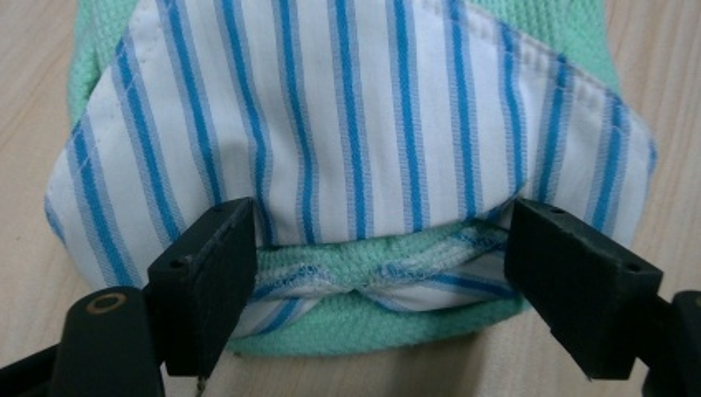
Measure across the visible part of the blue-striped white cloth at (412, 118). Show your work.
Real size ~ 13.7 cm
Edges: (64, 149), (621, 100)
Size in the image = sqrt((621 - 64)**2 + (149 - 100)**2) = 559 px
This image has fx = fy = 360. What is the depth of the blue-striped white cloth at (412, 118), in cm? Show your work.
Depth = focal length * real size / size in the image = 360 * 13.7 / 559 = 8.8 cm
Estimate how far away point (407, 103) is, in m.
0.089
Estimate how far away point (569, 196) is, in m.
0.092
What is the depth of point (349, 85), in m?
0.088
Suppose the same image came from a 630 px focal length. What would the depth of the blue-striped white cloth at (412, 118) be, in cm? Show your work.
Depth = focal length * real size / size in the image = 630 * 13.7 / 559 = 15.4 cm
